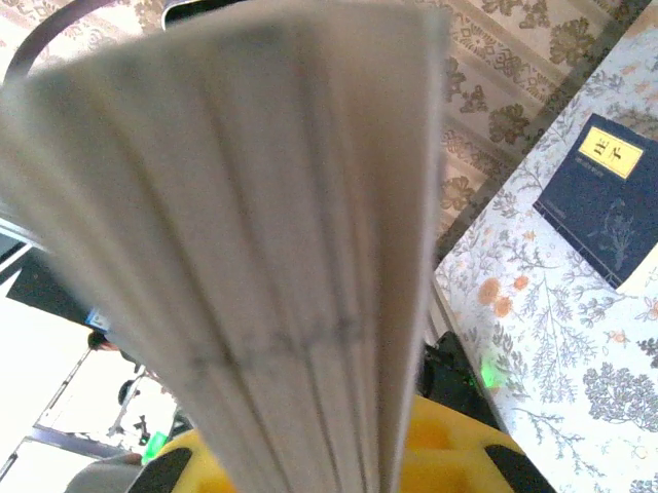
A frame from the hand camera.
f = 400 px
How far is the point at (471, 195) located from the point at (544, 413)?
a) 8.4 inches
b) 16.3 inches
-> b
Need the farther of the point at (643, 152) and the point at (471, 195) from the camera.
a) the point at (643, 152)
b) the point at (471, 195)
-> b
Compute the depth of the point at (131, 15) in camera coordinates.
a) 22.3 inches
b) 105.0 inches
c) 48.5 inches
-> a
How far is the point at (616, 222) from where the picture was taken?
a) 24.8 inches
b) 10.0 inches
c) 15.7 inches
d) 6.3 inches
-> c
What's the camera depth reading for the point at (450, 220)?
a) 15.0 inches
b) 4.0 inches
c) 29.2 inches
d) 7.7 inches
-> c
Between the point at (453, 34) and the point at (544, 413), which is nearer the lens?
a) the point at (453, 34)
b) the point at (544, 413)
-> b
